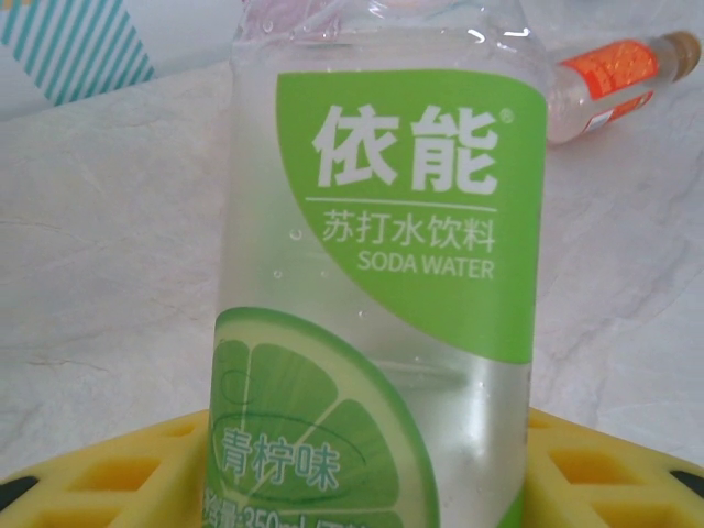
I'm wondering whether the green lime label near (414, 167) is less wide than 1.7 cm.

no

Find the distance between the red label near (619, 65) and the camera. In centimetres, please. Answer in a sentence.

The distance between the lens and the red label near (619, 65) is 31.6 cm.

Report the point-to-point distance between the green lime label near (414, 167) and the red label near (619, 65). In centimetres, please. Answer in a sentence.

The segment joining the green lime label near (414, 167) and the red label near (619, 65) has a length of 34.8 cm.

